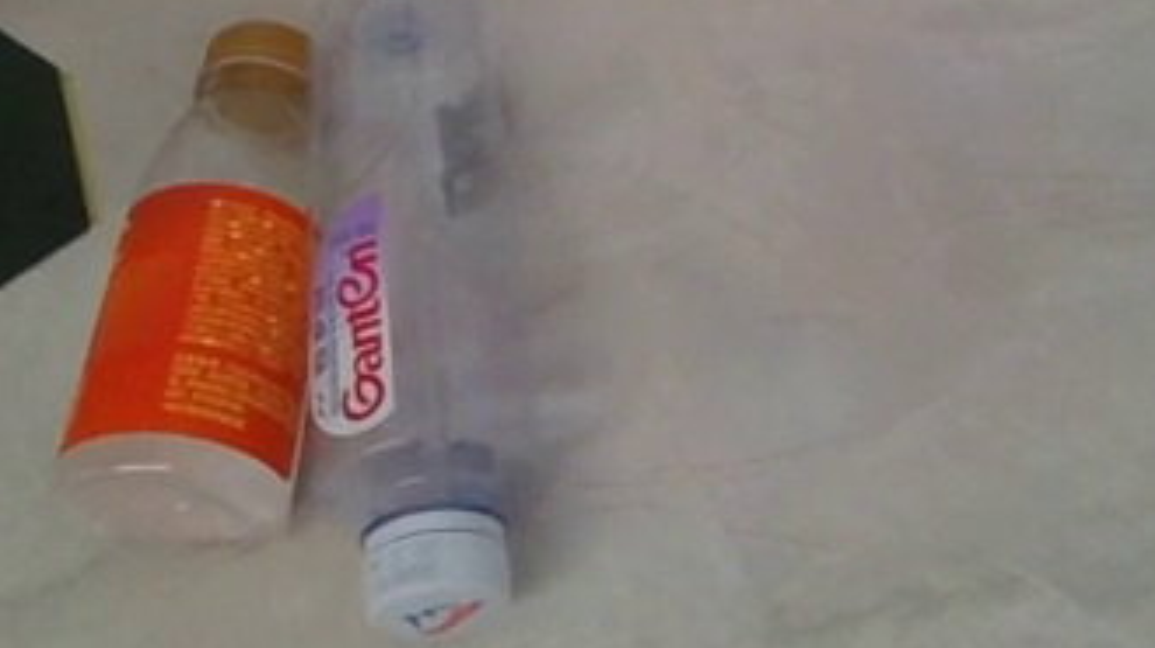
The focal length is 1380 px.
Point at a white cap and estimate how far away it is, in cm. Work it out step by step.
Pixel: (439, 569)
Edge pixels: (365, 572), (509, 572)
Size in the image = 509 - 365 = 144 px
Physical size ≈ 3.1 cm
Distance from the camera = focal length · physical size / size in the image = 1380 · 3.1 / 144 = 29.7 cm
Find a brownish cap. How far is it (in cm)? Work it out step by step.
Pixel: (250, 50)
Edge pixels: (209, 51), (310, 59)
Size in the image = √((310 - 209)² + (59 - 51)²) = 101 px
Physical size ≈ 3.2 cm
Distance from the camera = focal length · physical size / size in the image = 1380 · 3.2 / 101 = 43.7 cm
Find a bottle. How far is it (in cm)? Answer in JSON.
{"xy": [180, 446], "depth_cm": 32.4}
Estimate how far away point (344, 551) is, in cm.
35.5
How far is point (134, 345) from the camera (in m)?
0.34
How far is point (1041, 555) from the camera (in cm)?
28.5
